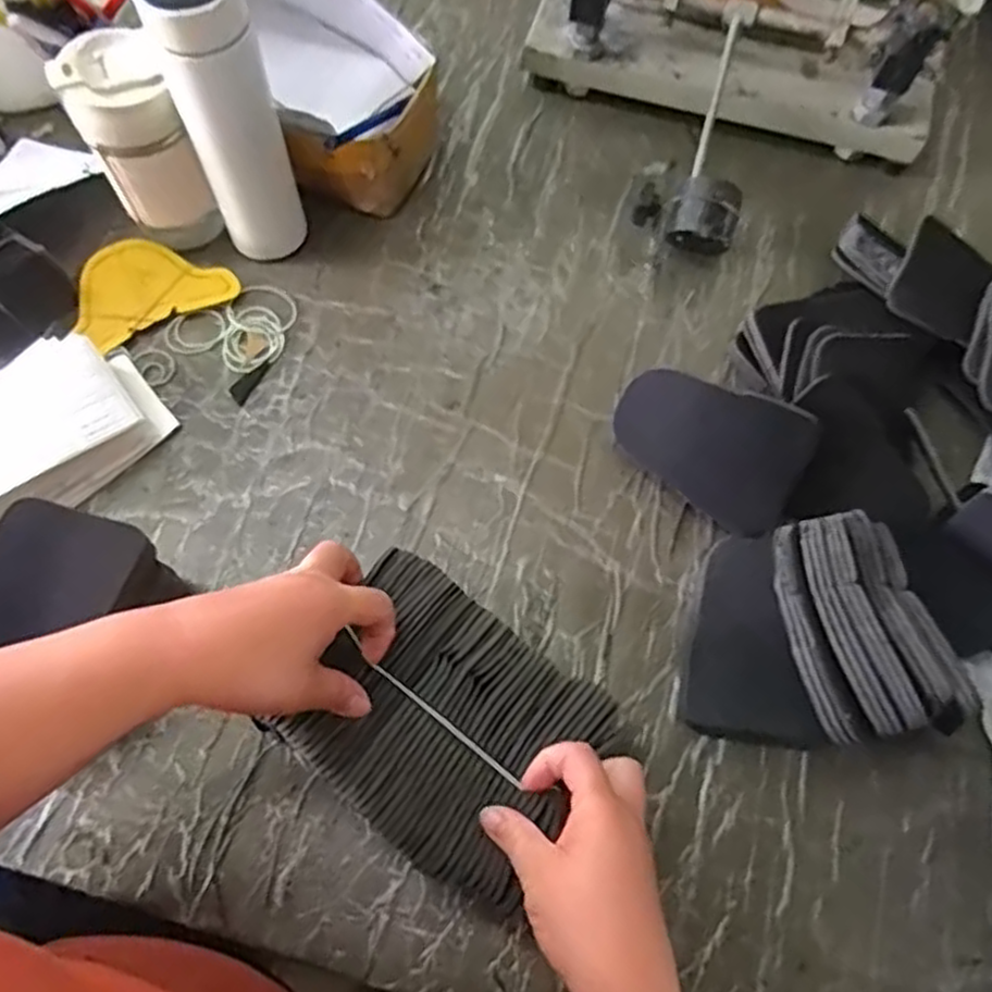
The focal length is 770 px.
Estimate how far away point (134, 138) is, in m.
0.559
